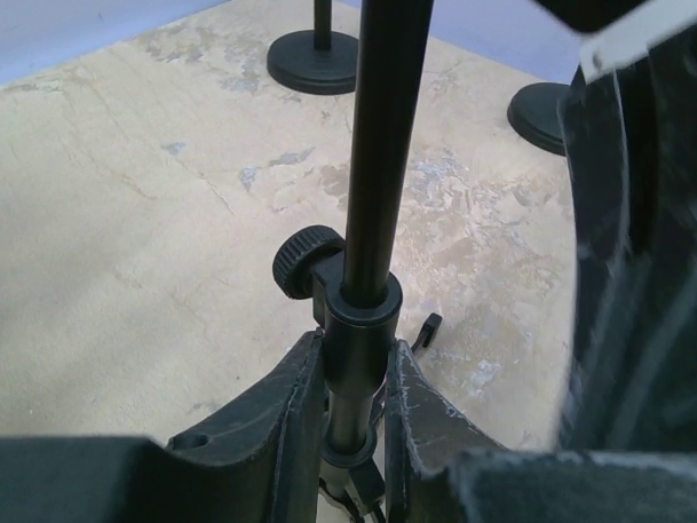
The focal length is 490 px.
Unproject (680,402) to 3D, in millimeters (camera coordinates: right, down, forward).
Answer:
(66, 28, 92)

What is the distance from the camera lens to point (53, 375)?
26.9 cm

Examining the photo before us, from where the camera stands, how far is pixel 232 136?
419 millimetres

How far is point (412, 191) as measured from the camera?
385mm

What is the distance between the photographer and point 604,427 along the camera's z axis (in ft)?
0.309

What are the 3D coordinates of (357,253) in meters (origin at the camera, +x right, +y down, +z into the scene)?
(0.002, -0.002, 0.103)

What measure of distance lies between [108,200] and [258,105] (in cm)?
16.2

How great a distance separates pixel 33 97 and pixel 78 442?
0.501m

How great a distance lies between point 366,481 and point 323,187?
9.82 inches

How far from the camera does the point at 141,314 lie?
0.297 meters

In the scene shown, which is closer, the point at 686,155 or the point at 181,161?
the point at 686,155

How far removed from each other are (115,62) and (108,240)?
0.244m

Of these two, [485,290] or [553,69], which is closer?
[485,290]

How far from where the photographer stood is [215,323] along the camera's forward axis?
0.969 feet

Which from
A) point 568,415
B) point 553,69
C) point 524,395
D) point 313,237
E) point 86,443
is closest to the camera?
point 86,443

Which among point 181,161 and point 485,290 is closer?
point 485,290

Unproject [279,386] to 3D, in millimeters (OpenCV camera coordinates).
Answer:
(-14, 26, 102)

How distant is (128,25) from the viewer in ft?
1.804

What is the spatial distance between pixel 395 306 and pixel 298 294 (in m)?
0.029

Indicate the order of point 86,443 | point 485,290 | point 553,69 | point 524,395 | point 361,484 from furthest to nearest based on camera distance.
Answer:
point 553,69 > point 485,290 > point 524,395 > point 361,484 > point 86,443

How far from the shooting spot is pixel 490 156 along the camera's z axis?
0.423m

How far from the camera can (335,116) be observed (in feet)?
1.476

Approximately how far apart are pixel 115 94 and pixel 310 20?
0.247 meters
